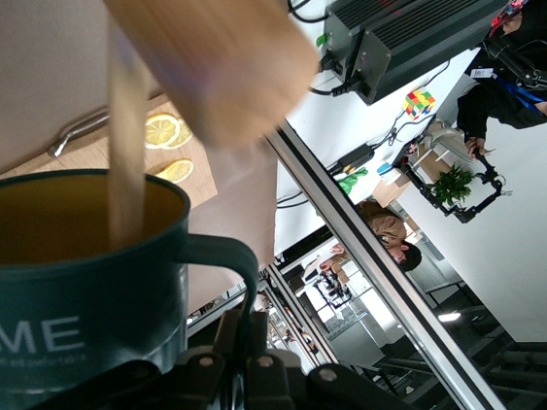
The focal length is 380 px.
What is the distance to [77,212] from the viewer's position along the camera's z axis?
152 mm

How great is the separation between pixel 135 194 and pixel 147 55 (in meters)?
0.053

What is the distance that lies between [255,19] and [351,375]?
10.5 centimetres

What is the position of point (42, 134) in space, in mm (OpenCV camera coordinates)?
(-257, -78, 411)

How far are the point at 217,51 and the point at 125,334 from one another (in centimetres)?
8.4

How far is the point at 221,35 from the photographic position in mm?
100

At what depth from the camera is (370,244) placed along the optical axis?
565 millimetres

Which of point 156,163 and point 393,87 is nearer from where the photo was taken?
point 156,163

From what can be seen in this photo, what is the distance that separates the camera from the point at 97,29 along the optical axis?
35.1cm

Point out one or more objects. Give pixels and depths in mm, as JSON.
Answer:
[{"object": "cup", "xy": [61, 287], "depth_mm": 92}]

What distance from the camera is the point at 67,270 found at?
3.61 inches

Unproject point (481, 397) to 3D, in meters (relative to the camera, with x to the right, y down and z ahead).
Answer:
(0.273, 0.254, 0.496)

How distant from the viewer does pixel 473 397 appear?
0.496 meters

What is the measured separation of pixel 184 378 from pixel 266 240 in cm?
130.2

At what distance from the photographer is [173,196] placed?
0.142m

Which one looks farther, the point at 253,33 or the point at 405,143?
the point at 405,143

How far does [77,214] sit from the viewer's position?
0.152 m

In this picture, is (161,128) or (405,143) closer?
(161,128)
